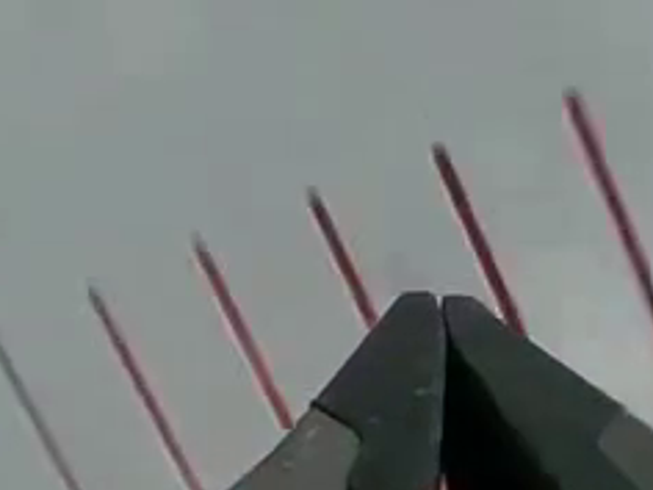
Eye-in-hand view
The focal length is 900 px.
Report the depth value at point (397, 117).
Roughly 21 centimetres.
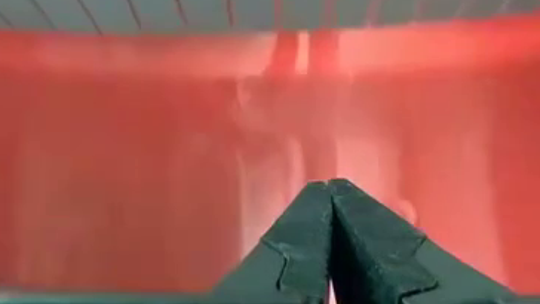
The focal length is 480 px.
Report the depth value at point (466, 279).
Roughly 6 centimetres.
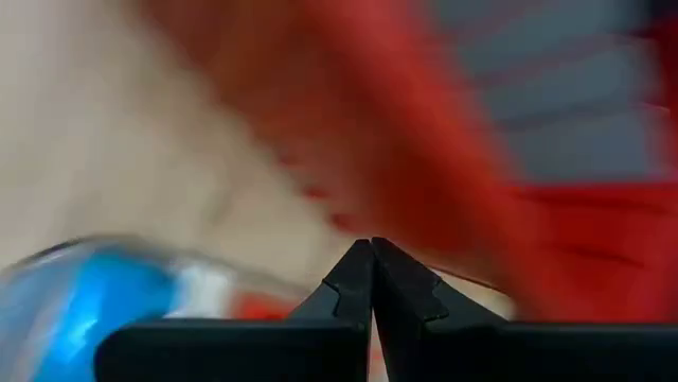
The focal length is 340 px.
Report the depth value at point (184, 337).
Roughly 3 centimetres.
